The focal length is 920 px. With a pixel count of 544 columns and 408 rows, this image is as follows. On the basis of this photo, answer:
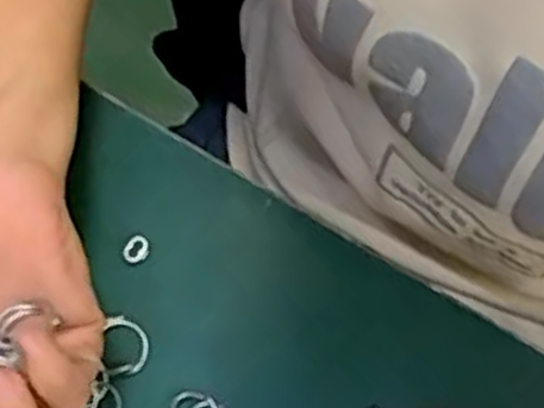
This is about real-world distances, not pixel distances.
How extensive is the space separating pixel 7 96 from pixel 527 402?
22.2cm

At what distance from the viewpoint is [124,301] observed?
363 mm

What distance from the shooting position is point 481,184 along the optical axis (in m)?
0.280

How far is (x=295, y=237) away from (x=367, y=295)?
0.125ft

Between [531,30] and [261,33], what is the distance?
24.4cm

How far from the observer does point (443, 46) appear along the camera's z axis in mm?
256

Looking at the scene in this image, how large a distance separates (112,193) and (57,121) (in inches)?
2.15

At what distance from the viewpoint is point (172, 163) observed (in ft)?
1.236

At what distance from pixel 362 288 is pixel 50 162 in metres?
0.133

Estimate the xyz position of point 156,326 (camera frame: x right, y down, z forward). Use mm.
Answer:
(-46, 49, 363)

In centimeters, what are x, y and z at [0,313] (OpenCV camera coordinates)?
(-8.8, 3.6, 29.9)

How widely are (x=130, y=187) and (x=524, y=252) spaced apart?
0.522 ft

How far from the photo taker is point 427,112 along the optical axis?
27.3 centimetres

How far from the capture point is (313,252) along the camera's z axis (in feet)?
1.231

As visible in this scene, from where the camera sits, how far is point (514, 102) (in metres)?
0.252

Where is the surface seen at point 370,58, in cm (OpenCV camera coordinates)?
(2.9, -4.2, 27.3)

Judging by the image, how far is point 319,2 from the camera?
0.274 metres

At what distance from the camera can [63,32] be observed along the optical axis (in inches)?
13.13
